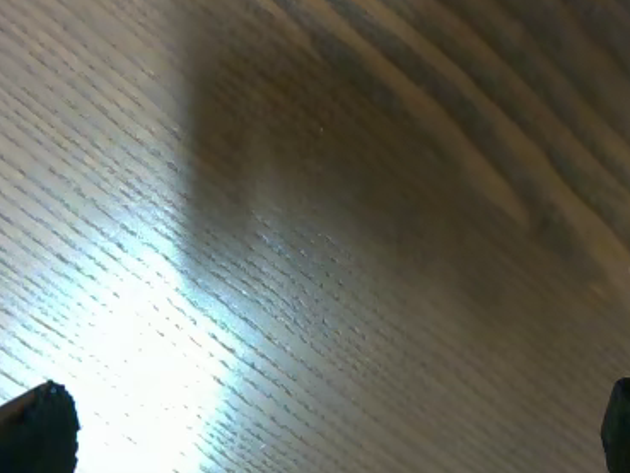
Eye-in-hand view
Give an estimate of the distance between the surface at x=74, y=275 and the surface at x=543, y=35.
14.7 cm
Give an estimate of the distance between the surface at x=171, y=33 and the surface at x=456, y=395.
13.3 cm
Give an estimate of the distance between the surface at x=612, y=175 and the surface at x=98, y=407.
16.5 cm
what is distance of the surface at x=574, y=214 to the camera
16.0 cm
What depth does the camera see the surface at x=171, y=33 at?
14.5 cm
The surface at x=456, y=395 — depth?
17.1 cm
